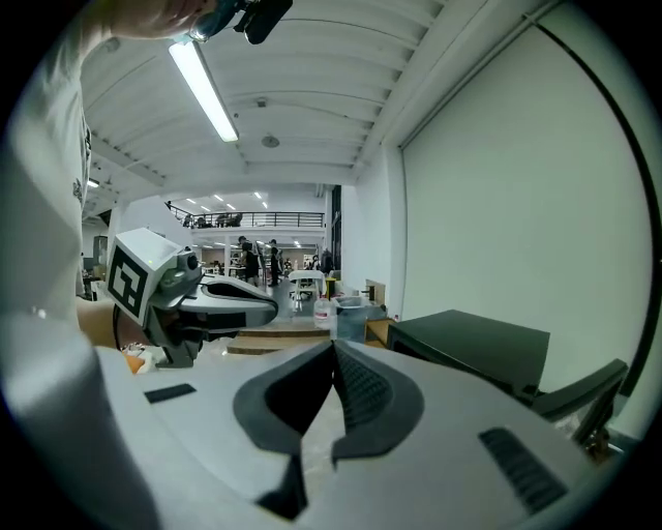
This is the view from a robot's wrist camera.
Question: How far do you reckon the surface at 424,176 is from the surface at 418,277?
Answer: 0.97 m

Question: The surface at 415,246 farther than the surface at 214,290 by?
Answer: 1.27 m

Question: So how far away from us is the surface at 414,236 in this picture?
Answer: 1.45 m

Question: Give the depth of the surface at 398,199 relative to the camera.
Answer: 1.56 m

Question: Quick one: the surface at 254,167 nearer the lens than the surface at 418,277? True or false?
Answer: false

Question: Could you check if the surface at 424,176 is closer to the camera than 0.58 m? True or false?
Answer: false

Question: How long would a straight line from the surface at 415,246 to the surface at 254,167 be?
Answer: 2.87 m

